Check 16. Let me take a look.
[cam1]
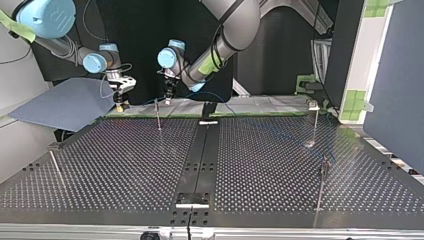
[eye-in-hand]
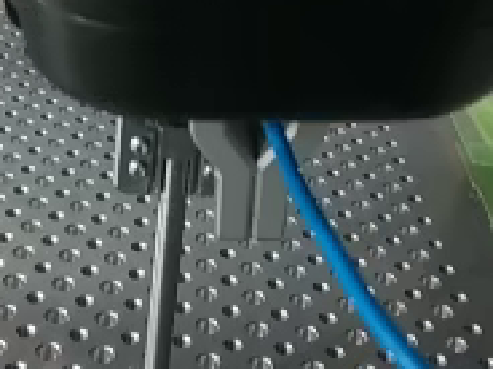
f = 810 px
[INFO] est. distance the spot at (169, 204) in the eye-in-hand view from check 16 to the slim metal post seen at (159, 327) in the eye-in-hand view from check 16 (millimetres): 45
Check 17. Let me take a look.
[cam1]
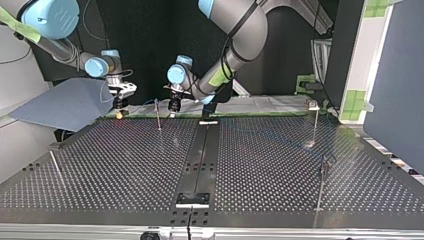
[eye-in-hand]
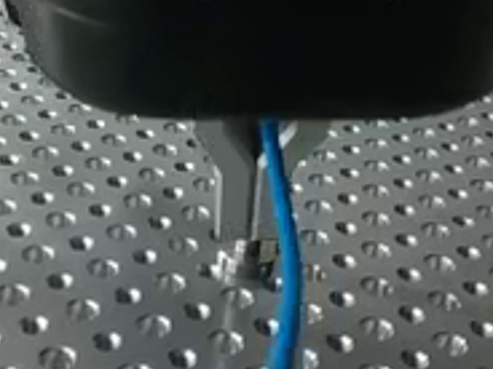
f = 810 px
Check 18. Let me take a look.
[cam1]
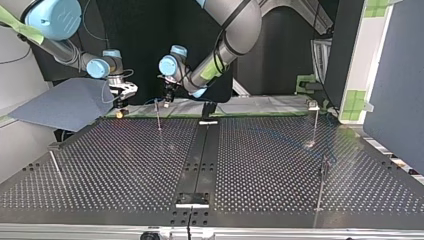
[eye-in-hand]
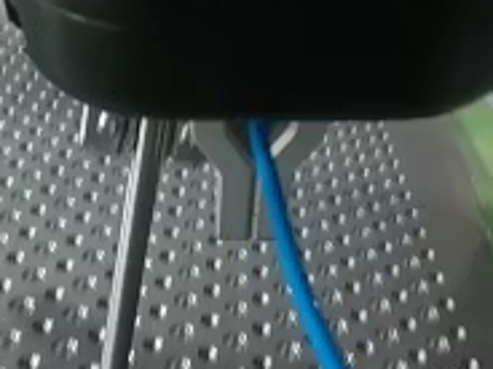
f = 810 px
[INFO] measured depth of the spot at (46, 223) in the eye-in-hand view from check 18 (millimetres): 348
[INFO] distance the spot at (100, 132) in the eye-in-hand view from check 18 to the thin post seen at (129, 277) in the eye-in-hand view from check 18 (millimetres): 42
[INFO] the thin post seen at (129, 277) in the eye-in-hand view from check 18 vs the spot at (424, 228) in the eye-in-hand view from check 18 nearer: thin post seen at (129, 277) in the eye-in-hand view from check 18
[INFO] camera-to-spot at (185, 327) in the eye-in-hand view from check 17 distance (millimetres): 220
